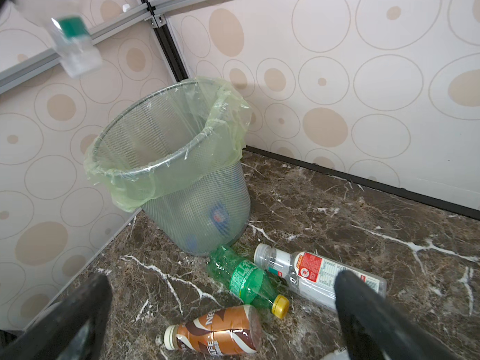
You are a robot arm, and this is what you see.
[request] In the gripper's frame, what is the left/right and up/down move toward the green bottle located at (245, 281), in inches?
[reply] right: 1.5 in, down: 10.6 in
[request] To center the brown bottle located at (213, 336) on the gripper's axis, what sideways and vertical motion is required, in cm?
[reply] left: 1.3 cm, down: 30.5 cm
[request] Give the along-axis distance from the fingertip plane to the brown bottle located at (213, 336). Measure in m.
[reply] 0.138 m
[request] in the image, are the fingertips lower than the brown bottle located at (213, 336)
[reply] no
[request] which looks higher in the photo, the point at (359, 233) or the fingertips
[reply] the point at (359, 233)
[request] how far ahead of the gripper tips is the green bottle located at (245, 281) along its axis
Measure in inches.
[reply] 7.8 in
